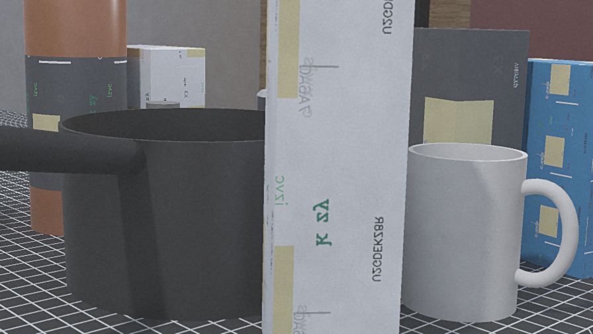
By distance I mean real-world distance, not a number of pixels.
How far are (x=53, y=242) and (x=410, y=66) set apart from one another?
1.303 ft

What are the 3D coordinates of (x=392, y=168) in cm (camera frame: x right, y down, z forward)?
(5.0, 0.1, 41.8)

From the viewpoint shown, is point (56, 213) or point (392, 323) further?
point (56, 213)

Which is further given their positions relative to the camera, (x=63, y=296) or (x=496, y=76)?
(x=496, y=76)

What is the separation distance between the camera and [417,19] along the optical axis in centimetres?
184.4

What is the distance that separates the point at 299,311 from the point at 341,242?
4.3cm

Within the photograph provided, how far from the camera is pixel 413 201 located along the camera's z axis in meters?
0.53

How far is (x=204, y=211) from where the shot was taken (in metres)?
0.50

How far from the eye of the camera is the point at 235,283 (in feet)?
1.68

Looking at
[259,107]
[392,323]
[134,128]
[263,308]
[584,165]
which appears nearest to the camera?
[392,323]

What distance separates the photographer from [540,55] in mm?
2481

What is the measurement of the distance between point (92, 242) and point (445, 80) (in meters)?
0.28

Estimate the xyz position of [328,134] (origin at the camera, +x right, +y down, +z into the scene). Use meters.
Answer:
(0.016, -0.017, 0.411)

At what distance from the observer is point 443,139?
0.61 metres

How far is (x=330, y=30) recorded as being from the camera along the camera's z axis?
15.80 inches

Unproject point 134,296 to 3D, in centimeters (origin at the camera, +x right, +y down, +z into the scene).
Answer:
(-10.4, 8.2, 51.3)

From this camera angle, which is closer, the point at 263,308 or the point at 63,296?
the point at 263,308

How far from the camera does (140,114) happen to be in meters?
0.66

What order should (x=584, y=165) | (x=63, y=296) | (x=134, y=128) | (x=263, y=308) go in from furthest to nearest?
(x=134, y=128) → (x=584, y=165) → (x=63, y=296) → (x=263, y=308)

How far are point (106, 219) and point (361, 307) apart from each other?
180mm

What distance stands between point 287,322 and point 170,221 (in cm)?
11.4

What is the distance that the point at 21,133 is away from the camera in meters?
0.38

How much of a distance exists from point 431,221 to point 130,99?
354 mm
